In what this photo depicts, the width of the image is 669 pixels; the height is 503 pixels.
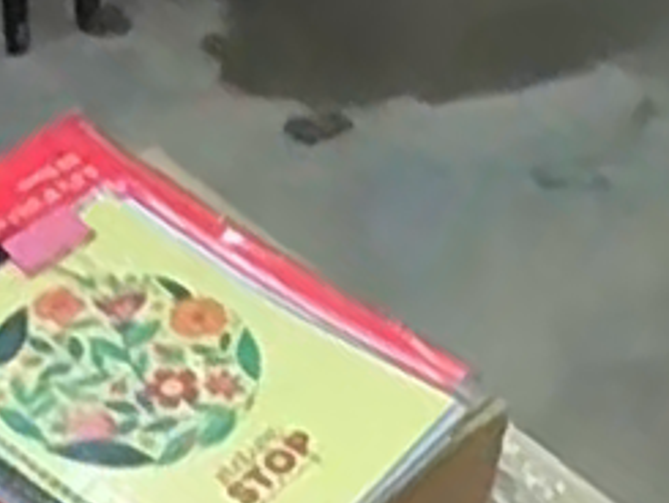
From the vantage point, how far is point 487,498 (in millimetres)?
813

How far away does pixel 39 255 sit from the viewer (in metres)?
0.779

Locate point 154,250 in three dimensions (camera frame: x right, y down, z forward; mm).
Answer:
(-87, -1, 781)

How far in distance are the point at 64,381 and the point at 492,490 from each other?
0.776 feet

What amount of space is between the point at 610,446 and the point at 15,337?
1.790 m

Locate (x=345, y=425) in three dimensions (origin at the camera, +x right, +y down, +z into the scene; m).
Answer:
(0.005, 0.075, 0.695)

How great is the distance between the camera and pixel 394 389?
2.302 ft

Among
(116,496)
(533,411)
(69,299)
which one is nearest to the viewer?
(116,496)

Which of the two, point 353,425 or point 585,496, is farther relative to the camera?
point 585,496

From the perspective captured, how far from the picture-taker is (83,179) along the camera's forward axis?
876 mm

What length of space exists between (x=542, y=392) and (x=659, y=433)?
0.624 feet

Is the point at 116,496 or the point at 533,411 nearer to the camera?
the point at 116,496

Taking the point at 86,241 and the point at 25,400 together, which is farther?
the point at 86,241

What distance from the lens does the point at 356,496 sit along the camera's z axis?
66.7cm

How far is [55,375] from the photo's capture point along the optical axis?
28.12 inches

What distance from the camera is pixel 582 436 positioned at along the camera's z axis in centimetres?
244.8

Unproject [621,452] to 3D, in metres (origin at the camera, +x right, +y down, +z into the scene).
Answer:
(0.437, 0.306, 2.429)

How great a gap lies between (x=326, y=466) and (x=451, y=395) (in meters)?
0.066

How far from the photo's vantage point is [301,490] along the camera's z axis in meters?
0.672

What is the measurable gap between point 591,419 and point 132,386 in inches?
71.91

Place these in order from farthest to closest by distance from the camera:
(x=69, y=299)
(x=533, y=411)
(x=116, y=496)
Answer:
(x=533, y=411), (x=69, y=299), (x=116, y=496)

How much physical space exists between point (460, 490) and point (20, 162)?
29.6 cm

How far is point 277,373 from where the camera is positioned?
723 mm
